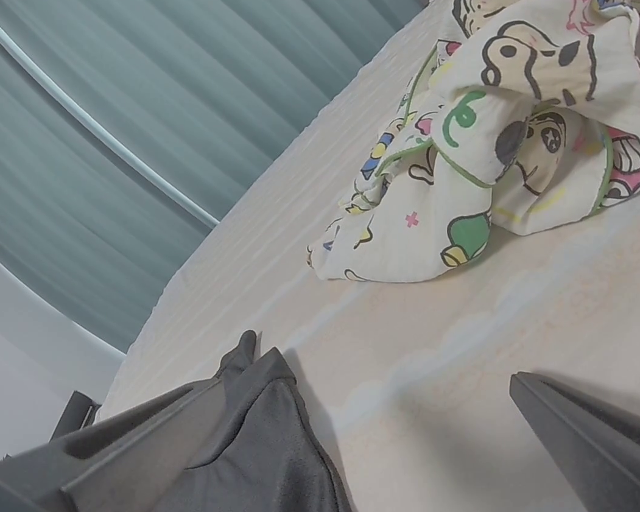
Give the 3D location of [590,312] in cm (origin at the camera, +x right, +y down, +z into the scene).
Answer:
(9.0, 2.1, 8.3)

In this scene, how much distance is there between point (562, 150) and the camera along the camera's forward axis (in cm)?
9.8

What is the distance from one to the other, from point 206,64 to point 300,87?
0.433 m

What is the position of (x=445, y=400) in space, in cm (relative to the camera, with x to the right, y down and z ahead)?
(4.7, 5.7, 11.2)

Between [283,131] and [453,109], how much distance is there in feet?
4.588

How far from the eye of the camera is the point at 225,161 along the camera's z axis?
145.6 cm

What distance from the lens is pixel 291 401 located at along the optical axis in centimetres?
16.5

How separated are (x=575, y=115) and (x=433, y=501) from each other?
0.155 meters

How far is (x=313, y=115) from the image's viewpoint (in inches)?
52.56

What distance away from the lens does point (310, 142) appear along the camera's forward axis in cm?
73.9

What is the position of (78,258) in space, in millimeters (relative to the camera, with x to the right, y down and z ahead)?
(-1545, 45, 1773)

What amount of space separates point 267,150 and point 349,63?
0.546 meters

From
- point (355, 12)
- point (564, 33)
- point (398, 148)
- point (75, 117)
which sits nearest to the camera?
point (564, 33)

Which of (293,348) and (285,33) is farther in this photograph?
(285,33)

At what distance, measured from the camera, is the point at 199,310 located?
0.561m

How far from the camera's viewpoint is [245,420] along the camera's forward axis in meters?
0.188

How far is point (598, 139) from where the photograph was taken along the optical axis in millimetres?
90

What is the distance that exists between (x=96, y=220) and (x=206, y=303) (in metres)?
1.558

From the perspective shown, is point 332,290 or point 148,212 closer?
point 332,290

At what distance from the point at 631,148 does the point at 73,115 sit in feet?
6.340

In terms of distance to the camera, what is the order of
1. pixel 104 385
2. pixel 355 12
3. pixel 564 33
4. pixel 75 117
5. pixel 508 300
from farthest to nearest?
pixel 104 385 > pixel 75 117 > pixel 355 12 > pixel 508 300 > pixel 564 33

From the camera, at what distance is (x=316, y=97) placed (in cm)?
129.0

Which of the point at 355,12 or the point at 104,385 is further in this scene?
the point at 104,385
